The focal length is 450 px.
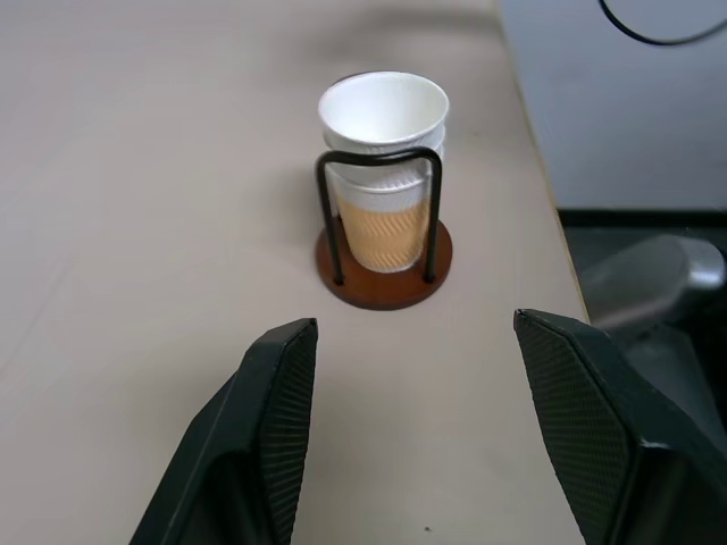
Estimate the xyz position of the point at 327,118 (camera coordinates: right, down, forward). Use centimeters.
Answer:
(-2.0, -8.5, 24.4)

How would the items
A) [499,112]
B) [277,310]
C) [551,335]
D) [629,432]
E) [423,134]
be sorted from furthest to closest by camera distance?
[499,112] → [277,310] → [423,134] → [551,335] → [629,432]

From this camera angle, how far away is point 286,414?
0.246ft

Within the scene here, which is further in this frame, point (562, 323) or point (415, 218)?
point (415, 218)

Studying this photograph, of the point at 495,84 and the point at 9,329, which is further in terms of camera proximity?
the point at 495,84

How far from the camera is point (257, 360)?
0.254 ft

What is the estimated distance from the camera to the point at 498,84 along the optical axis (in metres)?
0.450

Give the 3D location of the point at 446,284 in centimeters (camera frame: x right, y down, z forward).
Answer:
(5.8, 0.7, 31.4)

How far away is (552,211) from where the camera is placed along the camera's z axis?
349 millimetres

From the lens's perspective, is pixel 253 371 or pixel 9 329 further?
pixel 9 329

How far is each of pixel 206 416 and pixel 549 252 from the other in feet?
1.002

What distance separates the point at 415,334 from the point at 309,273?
0.088 metres

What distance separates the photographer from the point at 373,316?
30.2 cm

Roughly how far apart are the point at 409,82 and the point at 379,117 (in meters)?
0.026

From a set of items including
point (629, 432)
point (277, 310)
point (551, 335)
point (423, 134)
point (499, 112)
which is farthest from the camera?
point (499, 112)

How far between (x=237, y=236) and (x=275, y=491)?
29.8 centimetres

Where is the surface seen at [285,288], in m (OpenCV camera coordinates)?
(-0.055, 0.010, 0.317)

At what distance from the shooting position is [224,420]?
6.6 centimetres

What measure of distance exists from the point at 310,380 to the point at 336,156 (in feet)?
0.537

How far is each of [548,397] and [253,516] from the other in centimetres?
5.7

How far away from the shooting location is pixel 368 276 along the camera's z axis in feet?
1.031

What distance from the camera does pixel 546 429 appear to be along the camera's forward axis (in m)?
0.088

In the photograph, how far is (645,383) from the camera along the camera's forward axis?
0.067 meters
